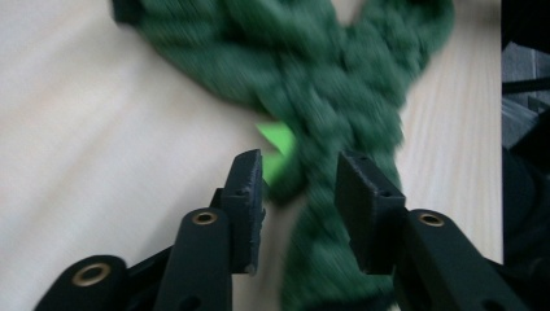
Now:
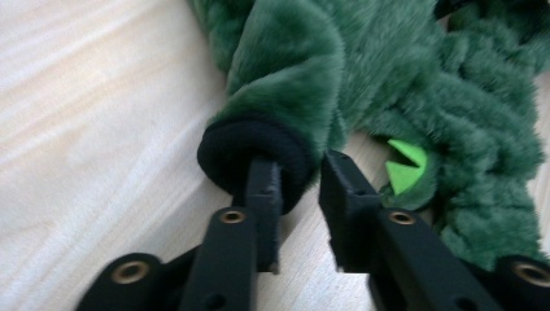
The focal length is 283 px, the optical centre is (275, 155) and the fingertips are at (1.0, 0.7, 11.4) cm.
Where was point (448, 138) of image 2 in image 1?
[309, 118]
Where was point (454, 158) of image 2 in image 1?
[312, 138]
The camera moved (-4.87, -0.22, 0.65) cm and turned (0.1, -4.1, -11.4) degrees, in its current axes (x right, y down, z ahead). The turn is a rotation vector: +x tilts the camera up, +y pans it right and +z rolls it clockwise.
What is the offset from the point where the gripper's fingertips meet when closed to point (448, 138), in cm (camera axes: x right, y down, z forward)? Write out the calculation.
Same point in image 1: (309, 118)
Lens distortion: small
Corrected for the turn = (309, 118) rotated by (-0.1, 4.1, 11.4) degrees = (336, 128)
Shift in x = 336 - 448 = -112 px
Pixels from centre = 336 - 275 = 61 px
Depth = (focal length * move right - pixels from centre * move ahead) / shift = (283 * (-4.87) - 61 * 0.65) / (-112) = (-1378.21 - 39.65) / (-112) = -1417.86 / (-112) = 12.7 cm
Right of the camera = (x - centre x) * depth / focal length = (448 - 275) * 12.7 / 283 = 7.8 cm
Down from the camera = (y - centre y) * depth / focal length = (138 - 155) * 12.7 / 283 = -0.8 cm
Offset = (right, down, depth) - fingertips = (7.8, -0.8, 12.7) - (1.0, 0.7, 11.4) = (6.8, -1.5, 1.3) cm
Would the fingertips close on that exact spot? no
